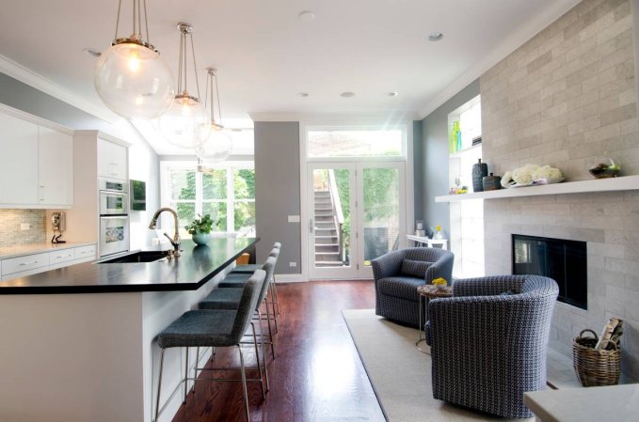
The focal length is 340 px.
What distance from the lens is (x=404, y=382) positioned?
244 cm

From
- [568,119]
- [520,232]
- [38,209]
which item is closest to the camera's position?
[568,119]

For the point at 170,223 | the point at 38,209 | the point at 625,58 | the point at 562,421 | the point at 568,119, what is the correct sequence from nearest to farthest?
the point at 562,421 → the point at 625,58 → the point at 568,119 → the point at 38,209 → the point at 170,223

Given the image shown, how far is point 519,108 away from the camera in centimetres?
328

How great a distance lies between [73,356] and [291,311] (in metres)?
2.73

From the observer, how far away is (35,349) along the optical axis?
1.69m

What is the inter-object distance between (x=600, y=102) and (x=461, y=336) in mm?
1947

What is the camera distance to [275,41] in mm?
3418

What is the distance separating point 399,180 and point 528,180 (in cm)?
323

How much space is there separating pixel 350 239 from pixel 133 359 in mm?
4599

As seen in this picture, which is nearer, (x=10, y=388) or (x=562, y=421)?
(x=562, y=421)

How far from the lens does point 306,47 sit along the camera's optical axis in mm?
3543

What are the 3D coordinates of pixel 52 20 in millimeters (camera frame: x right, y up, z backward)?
(-2326, 1663, -2980)

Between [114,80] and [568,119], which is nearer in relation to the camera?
[114,80]

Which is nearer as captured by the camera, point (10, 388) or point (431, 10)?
point (10, 388)

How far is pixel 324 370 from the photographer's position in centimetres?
268

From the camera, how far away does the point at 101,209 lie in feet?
14.9

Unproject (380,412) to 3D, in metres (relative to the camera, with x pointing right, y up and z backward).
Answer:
(0.38, -1.24, -2.12)

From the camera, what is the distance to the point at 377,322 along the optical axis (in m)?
3.71

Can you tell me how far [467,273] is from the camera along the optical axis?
15.6 ft

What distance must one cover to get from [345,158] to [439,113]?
1.67 m

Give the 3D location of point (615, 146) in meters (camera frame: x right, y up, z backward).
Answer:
(2.02, 0.44, -2.33)

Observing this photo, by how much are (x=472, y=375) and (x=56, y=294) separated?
2283 mm
